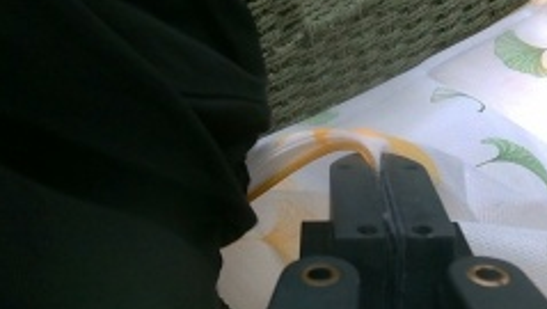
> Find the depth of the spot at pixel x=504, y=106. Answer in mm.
312 mm.
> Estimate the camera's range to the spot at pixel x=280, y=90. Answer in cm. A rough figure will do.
31 cm.
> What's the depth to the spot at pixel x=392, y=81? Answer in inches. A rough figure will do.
14 in.
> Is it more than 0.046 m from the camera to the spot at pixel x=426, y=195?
Yes.
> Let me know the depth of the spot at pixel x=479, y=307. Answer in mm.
61 mm.
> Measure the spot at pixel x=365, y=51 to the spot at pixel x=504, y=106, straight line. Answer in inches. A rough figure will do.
4 in.
